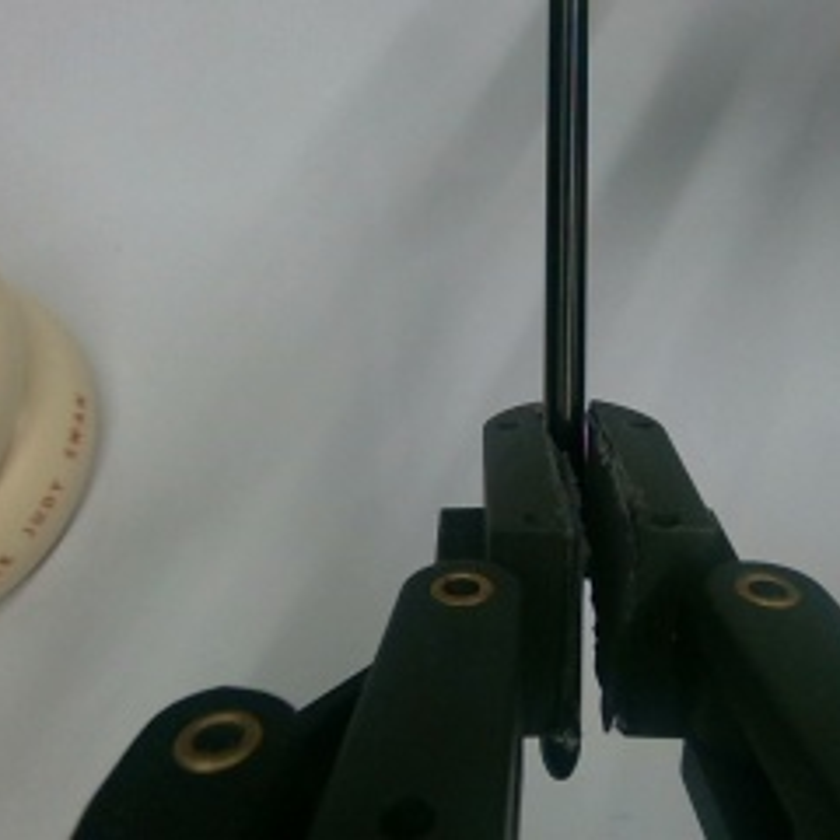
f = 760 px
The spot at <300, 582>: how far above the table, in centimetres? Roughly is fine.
0
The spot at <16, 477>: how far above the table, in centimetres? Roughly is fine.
3
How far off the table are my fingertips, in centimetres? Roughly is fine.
9
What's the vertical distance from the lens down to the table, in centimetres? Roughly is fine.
20
